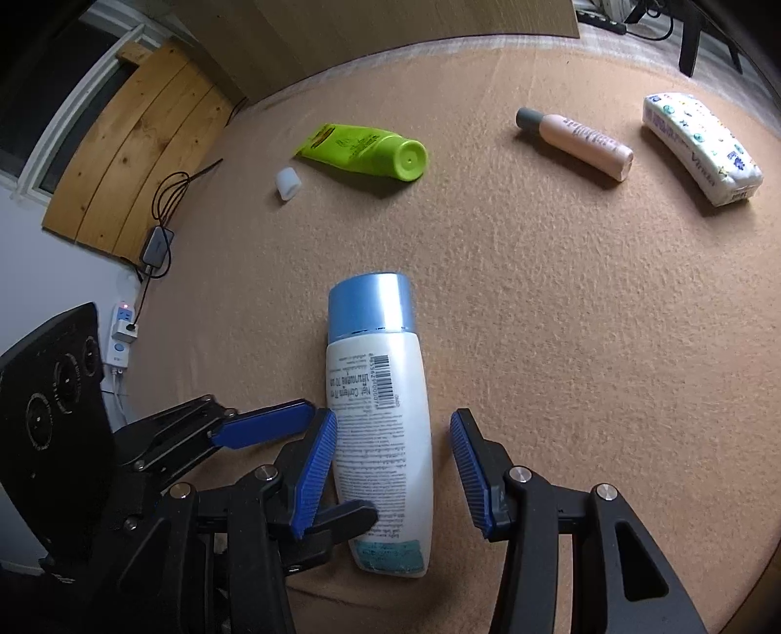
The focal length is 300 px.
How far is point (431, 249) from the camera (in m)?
0.153
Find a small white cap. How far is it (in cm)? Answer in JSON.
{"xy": [288, 182], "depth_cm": 21.8}
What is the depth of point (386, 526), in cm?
10.6
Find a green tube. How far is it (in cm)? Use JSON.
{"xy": [363, 151], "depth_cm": 16.9}
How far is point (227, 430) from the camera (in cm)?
13.5
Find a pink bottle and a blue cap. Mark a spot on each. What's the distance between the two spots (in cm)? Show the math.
Pink bottle: at (575, 136), depth ≈ 10.8 cm
Blue cap: at (371, 306), depth ≈ 12.6 cm
Gap across the image ≈ 13.8 cm
Depth gap = 12.6 - 10.8 = 1.8 cm
Total distance = √(gap across the image² + depth gap²) = √(13.8² + 1.8²) = 13.9 cm
